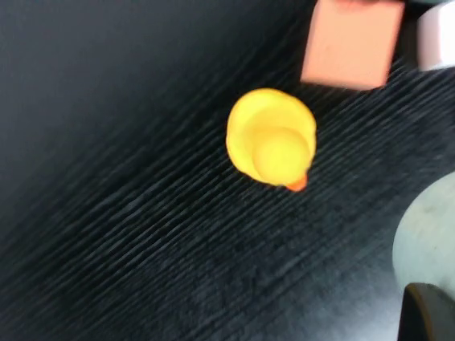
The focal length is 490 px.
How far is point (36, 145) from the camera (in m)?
0.276
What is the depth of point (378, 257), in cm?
29.3
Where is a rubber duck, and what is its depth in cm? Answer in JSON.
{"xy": [270, 124], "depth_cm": 25.6}
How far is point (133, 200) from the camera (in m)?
0.283
